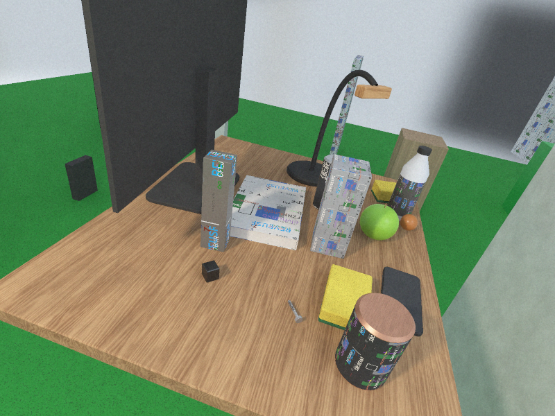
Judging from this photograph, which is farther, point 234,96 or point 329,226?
point 234,96

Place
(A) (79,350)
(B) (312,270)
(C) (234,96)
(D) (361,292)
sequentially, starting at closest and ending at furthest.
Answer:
(A) (79,350) < (D) (361,292) < (B) (312,270) < (C) (234,96)

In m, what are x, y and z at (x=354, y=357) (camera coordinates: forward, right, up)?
(0.392, 0.097, -0.187)

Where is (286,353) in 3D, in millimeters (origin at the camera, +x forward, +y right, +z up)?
(440, 12, -205)

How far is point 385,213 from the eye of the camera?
0.671m

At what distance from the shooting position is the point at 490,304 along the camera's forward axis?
0.952 metres

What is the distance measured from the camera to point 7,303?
44.0 cm

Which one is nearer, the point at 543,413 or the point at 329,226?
the point at 329,226

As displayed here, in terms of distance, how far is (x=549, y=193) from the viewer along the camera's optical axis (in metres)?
0.828

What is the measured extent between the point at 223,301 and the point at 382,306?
0.244 meters

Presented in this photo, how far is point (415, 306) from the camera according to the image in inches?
21.39

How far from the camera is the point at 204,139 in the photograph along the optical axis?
68.8cm

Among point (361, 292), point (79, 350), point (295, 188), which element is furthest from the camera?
point (295, 188)

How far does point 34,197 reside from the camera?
2172 millimetres

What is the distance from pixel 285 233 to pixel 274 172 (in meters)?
0.330

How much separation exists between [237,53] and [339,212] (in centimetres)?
55.4

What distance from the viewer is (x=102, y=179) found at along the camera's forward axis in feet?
8.236

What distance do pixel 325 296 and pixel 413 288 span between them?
0.636 ft

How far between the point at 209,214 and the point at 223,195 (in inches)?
2.00

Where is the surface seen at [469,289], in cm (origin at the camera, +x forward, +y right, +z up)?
(109.8, 67.2, -28.5)

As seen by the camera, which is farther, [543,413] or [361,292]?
[543,413]

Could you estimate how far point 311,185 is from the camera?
2.900 ft

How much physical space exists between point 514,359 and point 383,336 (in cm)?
67.6
